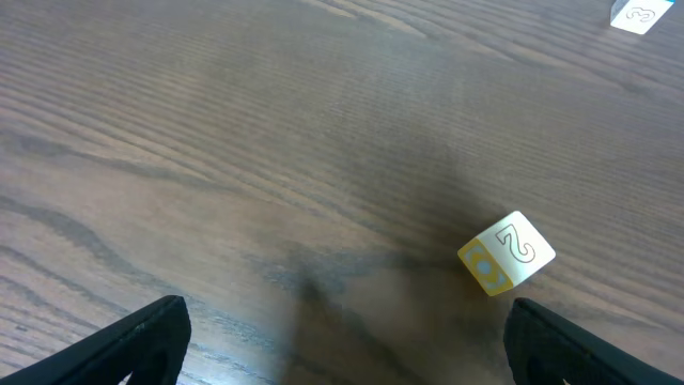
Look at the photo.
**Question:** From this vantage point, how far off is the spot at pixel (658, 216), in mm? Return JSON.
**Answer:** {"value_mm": 221}

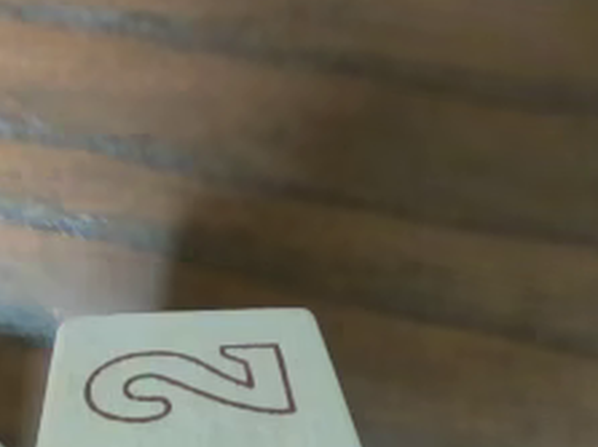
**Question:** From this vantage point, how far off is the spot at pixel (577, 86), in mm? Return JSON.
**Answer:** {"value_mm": 126}

